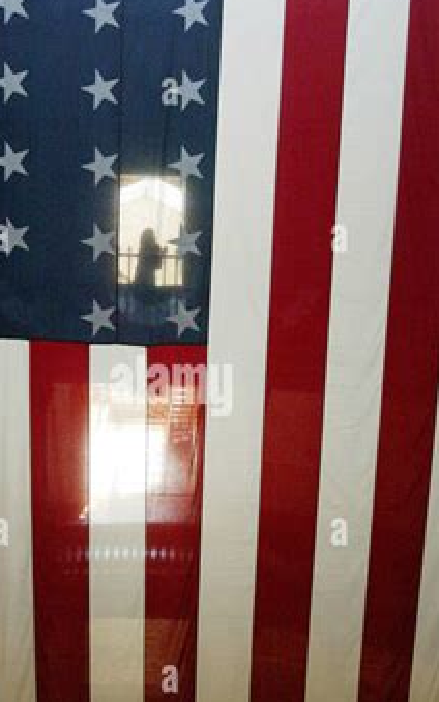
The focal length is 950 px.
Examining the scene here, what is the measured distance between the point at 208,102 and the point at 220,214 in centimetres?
70

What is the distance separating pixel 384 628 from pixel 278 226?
284 cm

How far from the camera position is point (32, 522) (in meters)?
6.34

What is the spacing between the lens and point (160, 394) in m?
6.24

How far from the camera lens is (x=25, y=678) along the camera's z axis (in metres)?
6.47

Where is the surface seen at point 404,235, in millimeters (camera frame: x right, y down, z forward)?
(1197, -741, 6348)

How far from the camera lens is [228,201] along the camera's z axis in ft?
20.5

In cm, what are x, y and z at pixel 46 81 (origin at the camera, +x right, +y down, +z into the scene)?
(-110, -170, 618)

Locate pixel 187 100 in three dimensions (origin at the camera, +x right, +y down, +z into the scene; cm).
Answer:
(-21, -157, 619)

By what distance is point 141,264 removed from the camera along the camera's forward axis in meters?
6.30

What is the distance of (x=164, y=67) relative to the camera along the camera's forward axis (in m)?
6.18

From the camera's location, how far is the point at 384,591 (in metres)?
6.52

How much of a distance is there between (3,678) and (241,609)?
5.72 ft

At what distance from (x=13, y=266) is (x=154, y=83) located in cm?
146

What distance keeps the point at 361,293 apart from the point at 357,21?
1.68m

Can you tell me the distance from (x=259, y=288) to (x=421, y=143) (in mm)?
1373

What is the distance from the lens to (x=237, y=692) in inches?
258

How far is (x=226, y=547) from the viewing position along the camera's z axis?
6.41 metres
